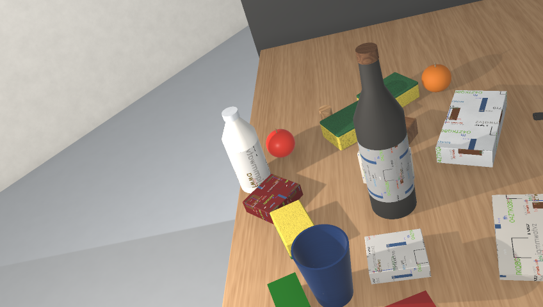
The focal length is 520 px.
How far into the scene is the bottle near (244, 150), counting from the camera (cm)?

94.2 centimeters

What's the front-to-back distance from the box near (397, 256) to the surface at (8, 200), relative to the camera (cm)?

169.3 centimeters

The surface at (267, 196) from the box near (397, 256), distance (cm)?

27.4 centimeters

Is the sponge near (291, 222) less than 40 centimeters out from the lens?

Nope

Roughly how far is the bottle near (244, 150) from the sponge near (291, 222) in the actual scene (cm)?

16.6 centimeters

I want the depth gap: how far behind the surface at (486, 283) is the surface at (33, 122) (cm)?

182.8 centimeters

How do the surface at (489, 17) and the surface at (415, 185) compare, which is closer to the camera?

The surface at (415, 185)

